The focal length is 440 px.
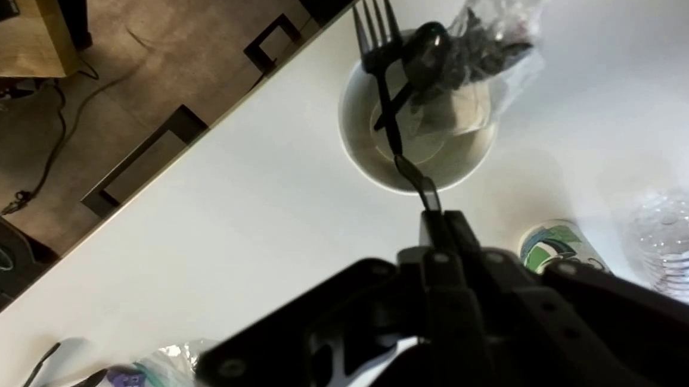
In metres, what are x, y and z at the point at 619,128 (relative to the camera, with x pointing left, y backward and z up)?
(-0.223, -0.347, 0.053)

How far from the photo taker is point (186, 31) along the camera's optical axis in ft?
4.150

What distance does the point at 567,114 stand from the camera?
346mm

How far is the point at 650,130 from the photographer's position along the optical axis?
1.132ft

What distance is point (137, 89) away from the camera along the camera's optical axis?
4.539 feet

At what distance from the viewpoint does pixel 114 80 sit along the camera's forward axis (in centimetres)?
137.6

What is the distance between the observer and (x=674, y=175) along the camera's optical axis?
0.363 meters

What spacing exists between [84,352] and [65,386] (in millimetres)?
105

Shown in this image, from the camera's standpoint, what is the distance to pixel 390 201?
1.349 feet

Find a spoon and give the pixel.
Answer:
(427,47)

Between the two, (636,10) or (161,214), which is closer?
(636,10)

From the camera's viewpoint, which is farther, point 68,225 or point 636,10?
point 68,225

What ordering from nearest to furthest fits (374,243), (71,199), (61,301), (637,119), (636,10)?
(636,10)
(637,119)
(374,243)
(61,301)
(71,199)

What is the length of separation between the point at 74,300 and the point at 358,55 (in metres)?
0.455

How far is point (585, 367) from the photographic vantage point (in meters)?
0.075

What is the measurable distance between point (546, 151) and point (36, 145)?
1.714 meters

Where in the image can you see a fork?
[380, 53]

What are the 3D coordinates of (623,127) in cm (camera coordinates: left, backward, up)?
(-22.7, -34.7, 5.3)

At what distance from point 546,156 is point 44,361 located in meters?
0.641
